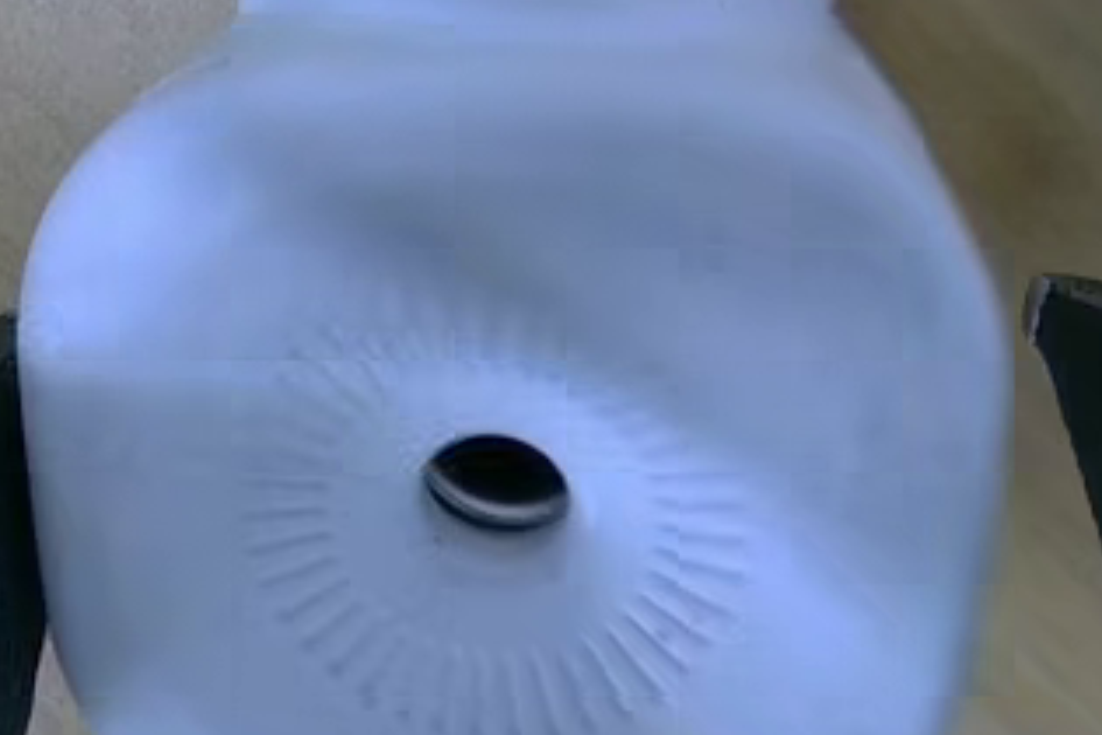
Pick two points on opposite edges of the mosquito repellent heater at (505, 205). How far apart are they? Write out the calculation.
Actual size ≈ 5.4 cm
Edges: (25, 420), (859, 48)
Apparent size = √((859 - 25)² + (420 - 48)²) = 913 px
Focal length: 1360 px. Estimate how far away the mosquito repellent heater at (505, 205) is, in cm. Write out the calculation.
Depth = focal length × actual size / apparent size = 1360 × 5.4 / 913 = 8.0 cm
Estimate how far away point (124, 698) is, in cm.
8.3
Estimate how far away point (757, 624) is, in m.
0.080
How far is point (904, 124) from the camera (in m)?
0.077
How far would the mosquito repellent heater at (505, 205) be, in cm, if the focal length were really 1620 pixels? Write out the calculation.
Depth = focal length × actual size / apparent size = 1620 × 5.4 / 913 = 9.6 cm
